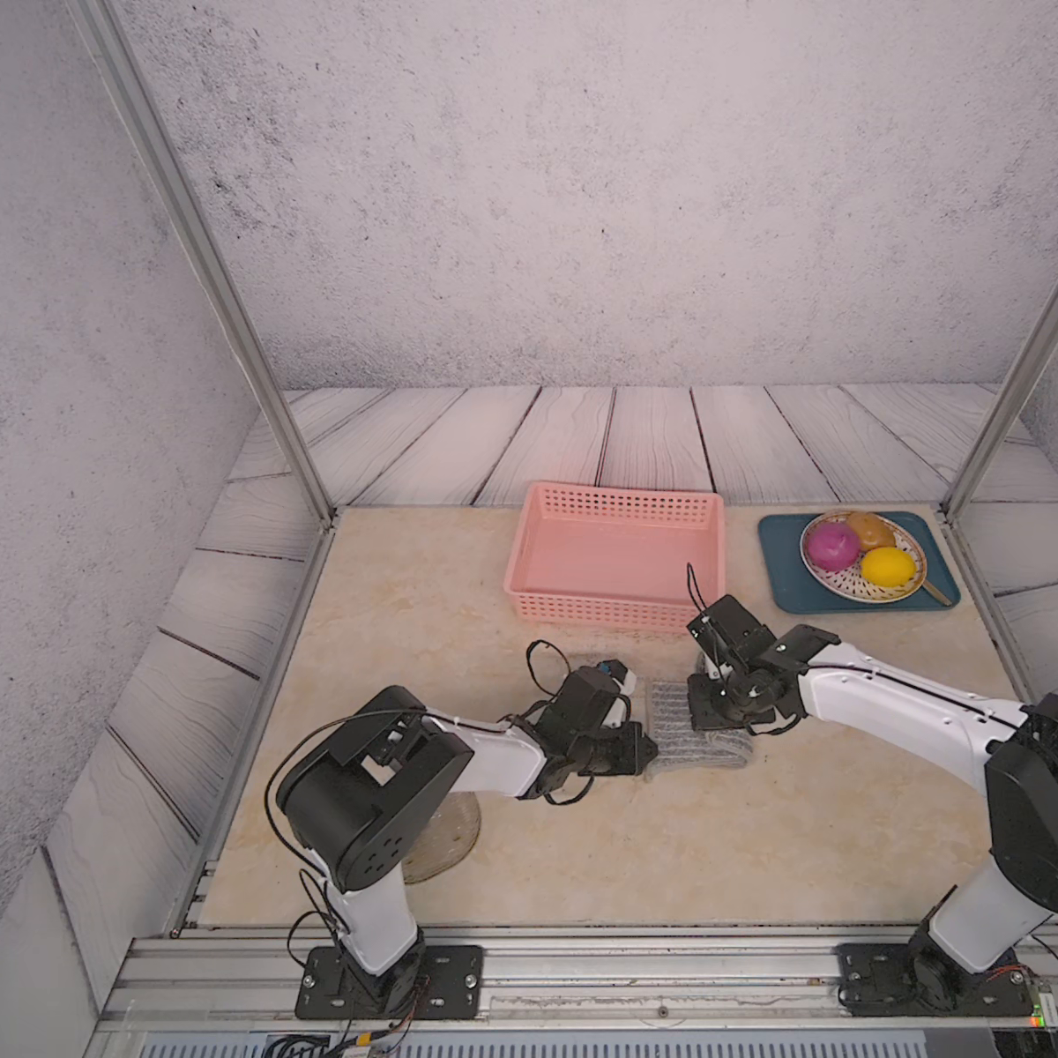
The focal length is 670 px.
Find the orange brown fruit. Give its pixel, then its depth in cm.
(869, 530), 111.8 cm
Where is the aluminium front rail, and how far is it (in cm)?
(727, 983), 75.7 cm
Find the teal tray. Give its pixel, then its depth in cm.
(779, 536), 117.7 cm
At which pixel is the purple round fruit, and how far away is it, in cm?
(830, 544), 108.9 cm
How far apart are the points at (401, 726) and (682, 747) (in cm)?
46.6
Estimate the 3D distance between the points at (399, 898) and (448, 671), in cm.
45.6
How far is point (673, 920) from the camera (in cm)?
79.7
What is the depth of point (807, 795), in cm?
89.2
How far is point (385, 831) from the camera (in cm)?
46.8
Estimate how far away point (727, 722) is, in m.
0.788
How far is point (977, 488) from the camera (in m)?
1.205
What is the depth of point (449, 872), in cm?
81.7
